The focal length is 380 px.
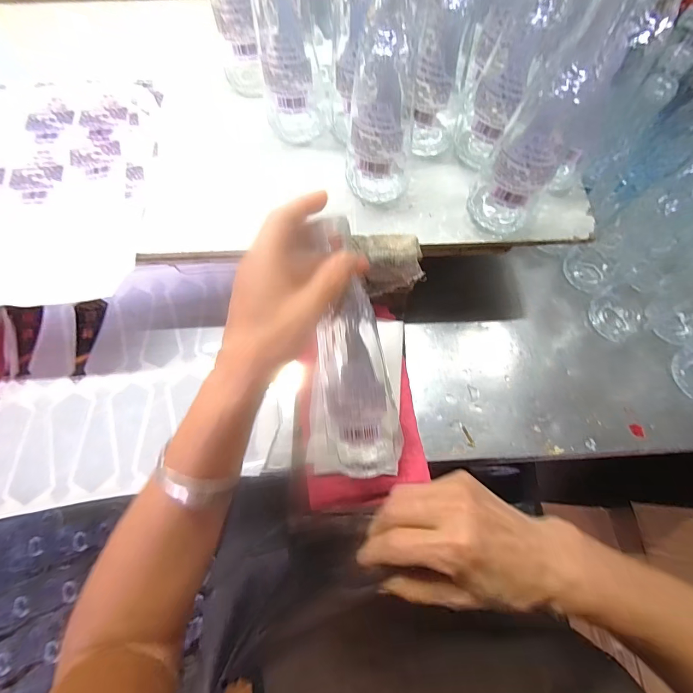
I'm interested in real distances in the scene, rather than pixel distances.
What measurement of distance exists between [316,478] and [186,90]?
465mm

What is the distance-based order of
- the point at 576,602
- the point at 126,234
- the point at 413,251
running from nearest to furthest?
the point at 576,602, the point at 413,251, the point at 126,234

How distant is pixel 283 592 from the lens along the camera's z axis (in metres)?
0.431

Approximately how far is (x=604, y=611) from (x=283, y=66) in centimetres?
48.6

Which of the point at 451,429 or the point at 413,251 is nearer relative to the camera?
the point at 413,251

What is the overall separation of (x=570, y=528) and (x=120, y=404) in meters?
0.448

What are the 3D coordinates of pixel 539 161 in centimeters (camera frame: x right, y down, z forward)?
(15.4, -14.8, 28.5)

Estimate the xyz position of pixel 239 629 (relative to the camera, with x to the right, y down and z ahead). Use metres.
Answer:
(-0.113, 0.299, 0.434)

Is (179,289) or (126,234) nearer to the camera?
(126,234)

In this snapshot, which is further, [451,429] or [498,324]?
[498,324]

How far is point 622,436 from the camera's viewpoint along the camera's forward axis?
0.422 metres

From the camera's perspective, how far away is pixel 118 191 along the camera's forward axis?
1.286ft

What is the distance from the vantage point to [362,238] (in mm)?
341

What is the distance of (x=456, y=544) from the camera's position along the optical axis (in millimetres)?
238

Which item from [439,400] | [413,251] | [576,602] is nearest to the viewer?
[576,602]

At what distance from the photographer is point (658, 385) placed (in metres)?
0.448

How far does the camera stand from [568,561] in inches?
10.14

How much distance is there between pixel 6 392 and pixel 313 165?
0.430 metres

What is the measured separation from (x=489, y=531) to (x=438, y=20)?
38.2 cm

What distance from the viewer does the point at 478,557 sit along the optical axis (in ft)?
0.772

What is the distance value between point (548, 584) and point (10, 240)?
54.0 cm

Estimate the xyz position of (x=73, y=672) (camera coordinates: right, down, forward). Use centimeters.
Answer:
(-15.6, 18.5, 23.8)

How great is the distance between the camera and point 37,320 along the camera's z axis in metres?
0.475
